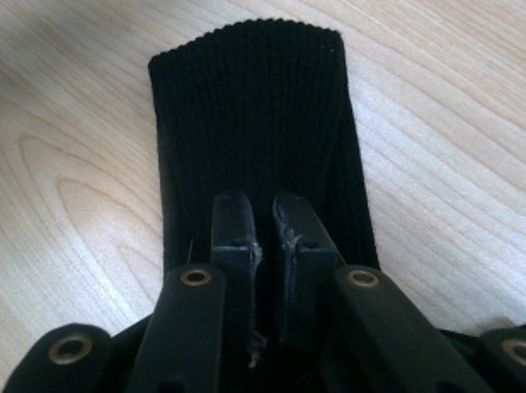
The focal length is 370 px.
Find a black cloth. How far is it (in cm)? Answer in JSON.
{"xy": [254, 118], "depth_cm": 12.1}
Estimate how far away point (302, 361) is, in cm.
8.9
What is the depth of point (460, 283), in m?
0.119
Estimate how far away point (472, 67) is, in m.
0.136
